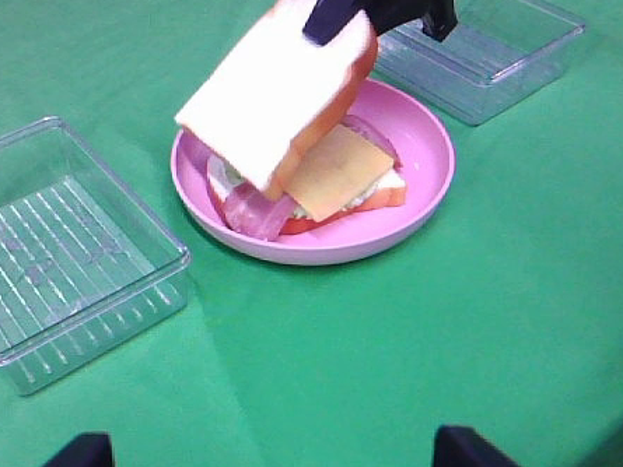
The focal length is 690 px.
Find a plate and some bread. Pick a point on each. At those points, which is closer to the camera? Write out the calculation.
Plate: at (416, 132), depth ≈ 54.9 cm
Bread: at (279, 92), depth ≈ 43.6 cm
Comparison: 43.6 < 54.9
Closer: bread
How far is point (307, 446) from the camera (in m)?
0.39
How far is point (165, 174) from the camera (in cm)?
55.5
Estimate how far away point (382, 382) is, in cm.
41.9
